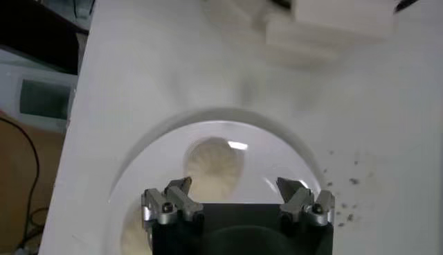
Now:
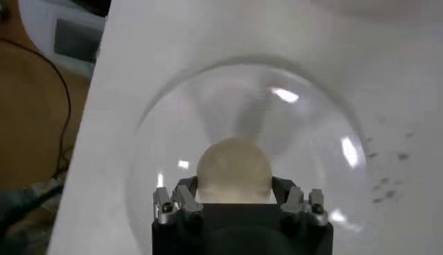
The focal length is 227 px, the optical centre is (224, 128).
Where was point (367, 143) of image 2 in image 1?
[323, 174]
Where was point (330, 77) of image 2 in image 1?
[282, 121]
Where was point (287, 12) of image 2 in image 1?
[238, 71]
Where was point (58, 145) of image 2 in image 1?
[25, 207]
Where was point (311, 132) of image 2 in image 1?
[273, 172]
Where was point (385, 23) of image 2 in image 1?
[319, 72]
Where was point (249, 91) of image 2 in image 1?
[213, 142]
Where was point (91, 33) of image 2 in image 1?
[60, 91]
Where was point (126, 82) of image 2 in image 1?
[98, 147]
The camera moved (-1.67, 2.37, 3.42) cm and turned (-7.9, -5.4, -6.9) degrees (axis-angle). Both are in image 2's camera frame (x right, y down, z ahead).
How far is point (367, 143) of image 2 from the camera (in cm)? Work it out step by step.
Same point in image 1: (323, 174)
Lens distortion: small
Without the rotation = (323, 174) rotated by (7.9, 5.4, 6.9) degrees = (342, 157)
Disparity in x = 342 − 367 = -25 px
Pixels from centre = 342 − 224 = 118 px
Depth = (focal length × move right − pixels from centre × move ahead) ÷ disparity = (227 × (-1.67) − 118 × 3.42) ÷ (-25) = (-379.09 − 403.56) ÷ (-25) = -782.65 ÷ (-25) = 31.3 cm
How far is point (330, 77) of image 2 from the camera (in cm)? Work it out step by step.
Same point in image 1: (282, 121)
Lens distortion: small
Without the rotation = (282, 121) rotated by (7.9, 5.4, 6.9) degrees = (309, 97)
Disparity in x = 309 − 330 = -21 px
Pixels from centre = 309 − 224 = 85 px
Depth = (focal length × move right − pixels from centre × move ahead) ÷ disparity = (227 × (-1.67) − 85 × 3.42) ÷ (-21) = (-379.09 − 290.7) ÷ (-21) = -669.79 ÷ (-21) = 31.9 cm
